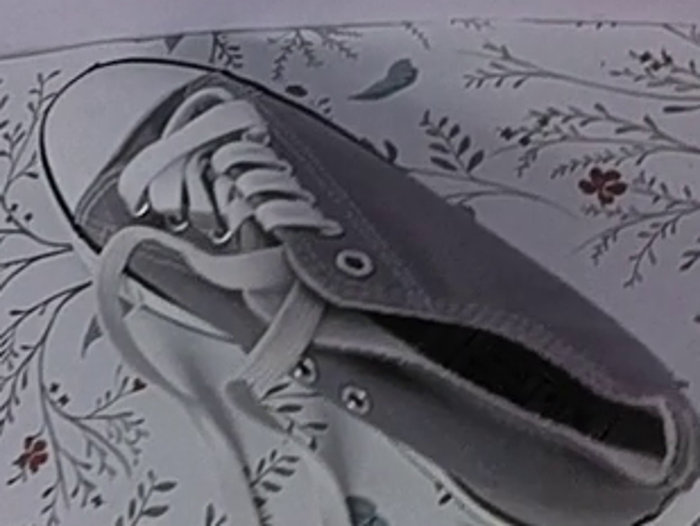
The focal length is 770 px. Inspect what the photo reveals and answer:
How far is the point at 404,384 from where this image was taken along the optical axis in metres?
0.182

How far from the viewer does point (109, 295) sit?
0.868ft

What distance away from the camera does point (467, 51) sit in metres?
0.290

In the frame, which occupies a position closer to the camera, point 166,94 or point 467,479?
point 467,479

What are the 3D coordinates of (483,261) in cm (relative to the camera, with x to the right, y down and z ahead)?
(3.6, 0.0, 20.5)

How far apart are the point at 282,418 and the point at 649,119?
0.165 m

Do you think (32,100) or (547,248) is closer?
(547,248)

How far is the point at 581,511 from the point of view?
175 millimetres

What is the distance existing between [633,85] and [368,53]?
104 millimetres

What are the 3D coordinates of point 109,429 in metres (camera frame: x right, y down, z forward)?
(-0.083, 0.057, 0.254)

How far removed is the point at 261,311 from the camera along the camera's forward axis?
0.187 metres

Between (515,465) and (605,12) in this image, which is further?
(605,12)

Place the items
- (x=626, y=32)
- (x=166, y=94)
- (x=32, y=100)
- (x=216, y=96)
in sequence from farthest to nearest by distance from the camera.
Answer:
(x=32, y=100) > (x=626, y=32) > (x=166, y=94) > (x=216, y=96)

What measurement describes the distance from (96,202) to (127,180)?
23 mm

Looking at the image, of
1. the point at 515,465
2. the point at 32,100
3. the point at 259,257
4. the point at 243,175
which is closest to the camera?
the point at 515,465

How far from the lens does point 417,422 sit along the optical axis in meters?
0.184

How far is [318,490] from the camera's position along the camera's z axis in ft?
0.752

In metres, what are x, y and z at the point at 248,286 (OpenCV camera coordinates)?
(-0.025, 0.006, 0.190)

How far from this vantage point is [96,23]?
33.3 centimetres

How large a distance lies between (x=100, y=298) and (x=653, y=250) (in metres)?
0.188

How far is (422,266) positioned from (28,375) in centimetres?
16.3

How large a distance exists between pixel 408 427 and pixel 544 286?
0.182 ft

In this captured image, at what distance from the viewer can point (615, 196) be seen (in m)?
0.250
